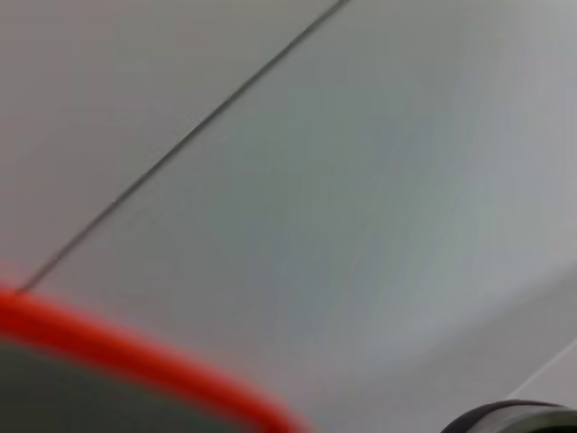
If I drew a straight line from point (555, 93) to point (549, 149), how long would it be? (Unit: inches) Measured in 3D, the distance from point (555, 93) to point (549, 149) is 2.1 in.
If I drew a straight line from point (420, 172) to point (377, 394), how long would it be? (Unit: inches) Measured in 3D, the distance from point (420, 172) to point (377, 394) is 10.4 in.
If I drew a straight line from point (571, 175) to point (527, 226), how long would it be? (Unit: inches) Measured in 3D, the distance from point (571, 175) to point (527, 226) is 2.4 in.
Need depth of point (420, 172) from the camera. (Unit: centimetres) The distance from the camera to point (420, 172) is 40.1 cm.
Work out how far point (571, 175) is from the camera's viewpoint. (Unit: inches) The z-distance from the camera to point (571, 175) is 20.2 in.
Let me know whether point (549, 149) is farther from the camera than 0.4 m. yes
